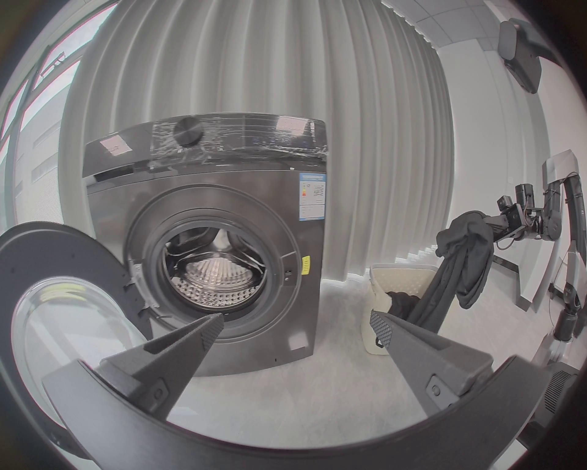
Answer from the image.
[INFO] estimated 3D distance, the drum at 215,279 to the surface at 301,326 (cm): 39.8
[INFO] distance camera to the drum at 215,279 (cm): 61.7
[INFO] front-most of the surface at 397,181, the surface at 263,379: surface at 263,379
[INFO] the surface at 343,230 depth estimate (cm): 99.4
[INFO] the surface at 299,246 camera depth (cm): 39.3
